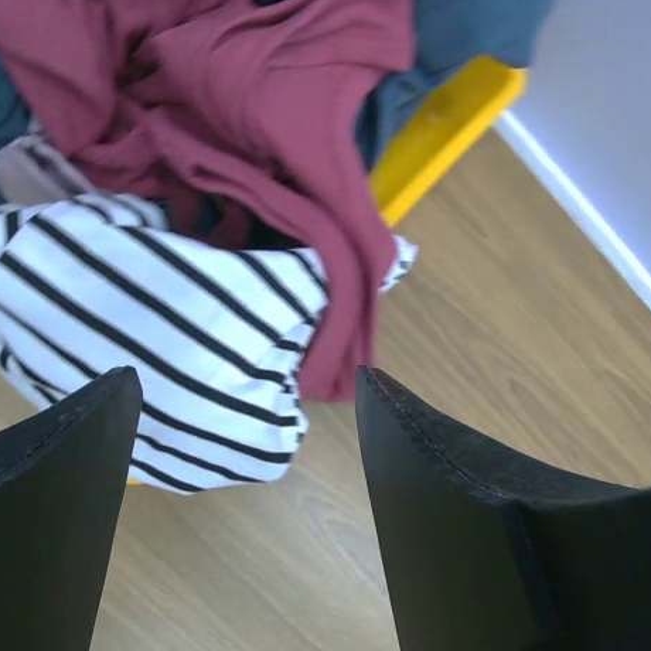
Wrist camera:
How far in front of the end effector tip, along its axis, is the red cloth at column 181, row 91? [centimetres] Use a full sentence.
Ignoring sideways offset, the red cloth is ahead of the fingertips along the gripper's axis by 17.6 cm.
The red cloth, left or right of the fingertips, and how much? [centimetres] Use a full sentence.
The left/right displacement of the red cloth relative to the tool tip is 3.6 cm left.
